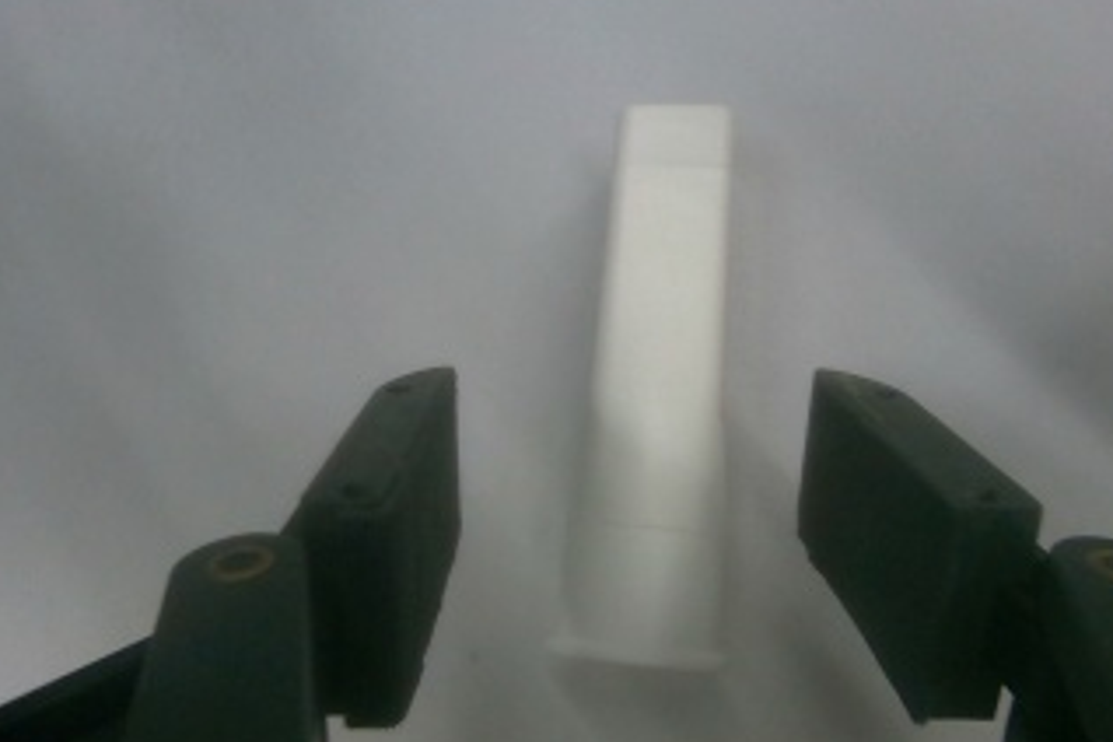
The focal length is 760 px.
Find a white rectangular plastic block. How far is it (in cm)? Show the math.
Location: (666, 386)
Edges: (636, 661), (655, 105)
Size in pixels = sqrt((655 - 636)^2 + (661 - 105)^2) = 556 px
Real size: about 8.8 cm
Distance from the camera = focal length * real size / size in pixels = 760 * 8.8 / 556 = 12.0 cm
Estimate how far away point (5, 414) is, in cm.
15.4
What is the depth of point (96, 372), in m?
0.153
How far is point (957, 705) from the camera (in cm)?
7.2
